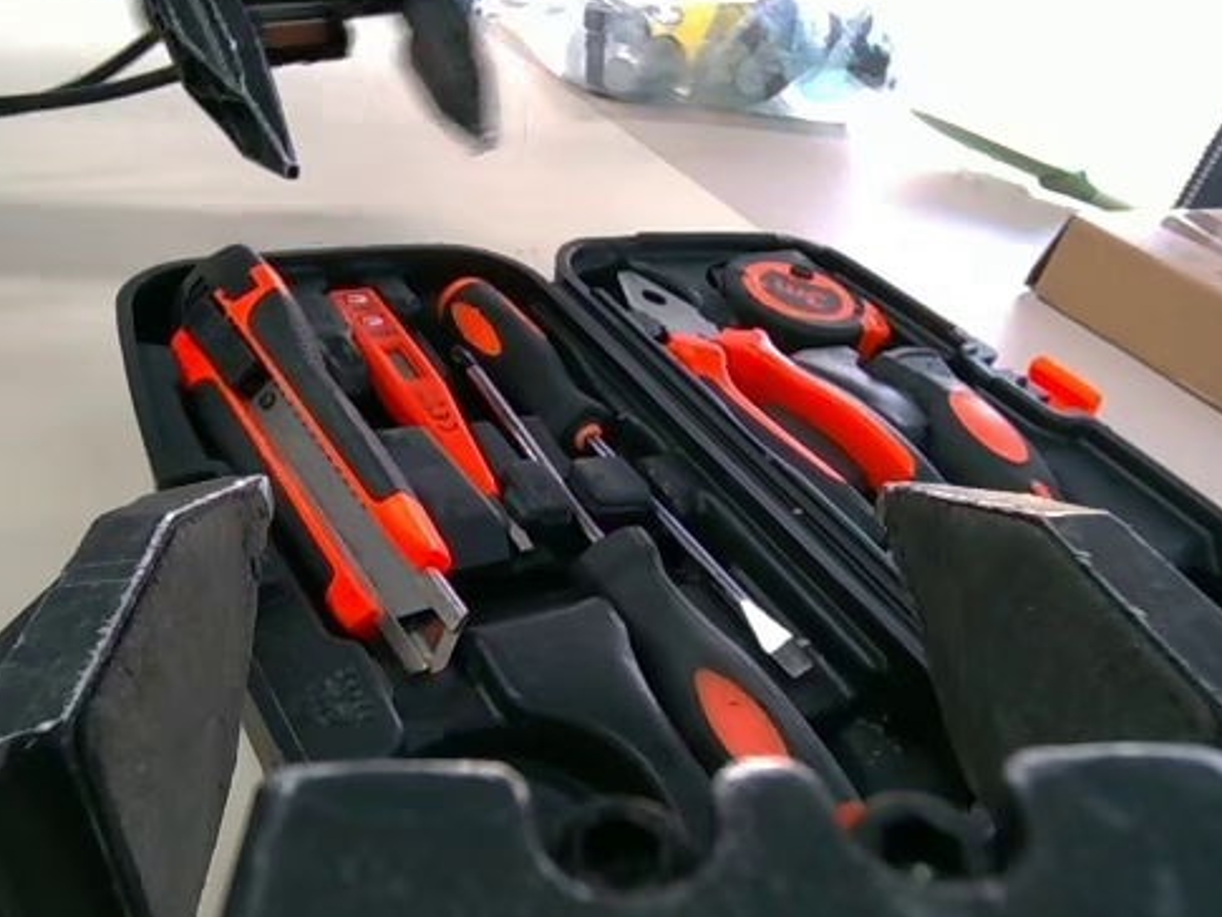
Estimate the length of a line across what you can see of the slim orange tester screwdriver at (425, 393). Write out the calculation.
True size ~ 1.7 cm
Edge pixels: (392, 415), (443, 382)
Apparent size = sqrt((443 - 392)**2 + (415 - 382)**2) = 61 px
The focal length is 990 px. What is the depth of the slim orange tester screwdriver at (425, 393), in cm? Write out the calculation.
Depth = focal length * true size / apparent size = 990 * 1.7 / 61 = 27.6 cm
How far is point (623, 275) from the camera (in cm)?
35.7
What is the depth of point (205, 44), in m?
0.27
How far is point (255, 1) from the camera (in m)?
0.30
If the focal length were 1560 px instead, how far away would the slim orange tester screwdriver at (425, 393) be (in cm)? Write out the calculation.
Depth = focal length * true size / apparent size = 1560 * 1.7 / 61 = 43.5 cm
